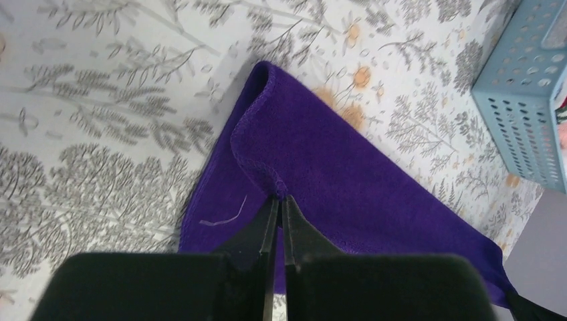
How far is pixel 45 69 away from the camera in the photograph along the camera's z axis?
0.448ft

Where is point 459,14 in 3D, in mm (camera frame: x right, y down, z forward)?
(184, -157, 301)

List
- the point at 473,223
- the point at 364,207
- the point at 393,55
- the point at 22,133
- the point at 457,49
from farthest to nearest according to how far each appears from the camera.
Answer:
the point at 473,223 > the point at 457,49 > the point at 364,207 > the point at 393,55 > the point at 22,133

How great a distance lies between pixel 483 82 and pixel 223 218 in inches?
13.65

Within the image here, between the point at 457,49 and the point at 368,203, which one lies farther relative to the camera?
the point at 457,49

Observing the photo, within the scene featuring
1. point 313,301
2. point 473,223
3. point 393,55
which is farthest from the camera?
point 473,223

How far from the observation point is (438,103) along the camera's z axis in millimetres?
328

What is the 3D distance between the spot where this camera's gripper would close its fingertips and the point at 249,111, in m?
0.07

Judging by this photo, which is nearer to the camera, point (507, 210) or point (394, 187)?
point (394, 187)

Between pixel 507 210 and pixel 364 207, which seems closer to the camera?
pixel 364 207

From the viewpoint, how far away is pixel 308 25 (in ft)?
0.68

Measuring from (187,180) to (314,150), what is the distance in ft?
0.33

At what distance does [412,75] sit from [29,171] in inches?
12.20

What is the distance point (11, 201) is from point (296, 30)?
0.20 metres

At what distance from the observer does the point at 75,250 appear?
167 mm

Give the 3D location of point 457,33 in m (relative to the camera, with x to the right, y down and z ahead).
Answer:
(0.188, -0.141, 0.309)

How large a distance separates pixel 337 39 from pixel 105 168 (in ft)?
0.61

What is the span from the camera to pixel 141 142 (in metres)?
0.17

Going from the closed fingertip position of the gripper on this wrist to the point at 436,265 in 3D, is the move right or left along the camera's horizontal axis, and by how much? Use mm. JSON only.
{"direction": "right", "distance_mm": 20}

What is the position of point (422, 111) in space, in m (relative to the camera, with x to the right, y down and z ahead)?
(0.152, -0.057, 0.316)

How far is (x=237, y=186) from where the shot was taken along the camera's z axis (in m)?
0.21

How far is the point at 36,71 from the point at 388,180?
287 millimetres

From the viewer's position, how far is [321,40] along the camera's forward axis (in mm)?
217

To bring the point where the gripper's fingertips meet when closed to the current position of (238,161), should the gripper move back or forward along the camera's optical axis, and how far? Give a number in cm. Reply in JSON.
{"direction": "forward", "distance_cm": 4.2}

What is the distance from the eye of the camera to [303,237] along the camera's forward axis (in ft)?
0.29

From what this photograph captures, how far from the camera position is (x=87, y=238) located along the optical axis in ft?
0.55

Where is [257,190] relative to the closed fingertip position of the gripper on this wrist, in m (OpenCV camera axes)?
(-0.018, 0.001, 0.070)
